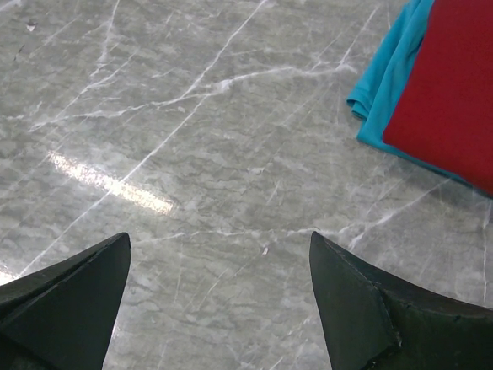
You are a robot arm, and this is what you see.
To shove the blue cloth at [373, 99] toward the middle of the image, which side of it do you press on, left or right?
right
Could the gripper sweep through the whole left half of the photo and hit the part of the fabric at [441, 122]?
no
